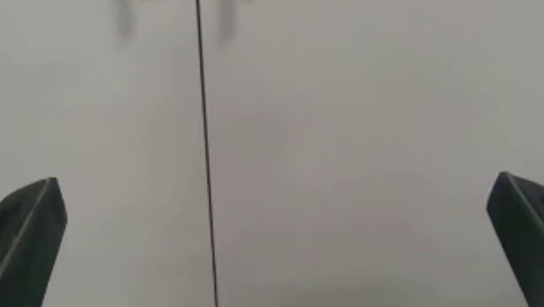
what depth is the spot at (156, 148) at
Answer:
roughly 0.513 m
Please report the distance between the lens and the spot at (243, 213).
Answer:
roughly 0.566 m
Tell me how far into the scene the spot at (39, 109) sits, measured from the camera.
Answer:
roughly 0.484 m
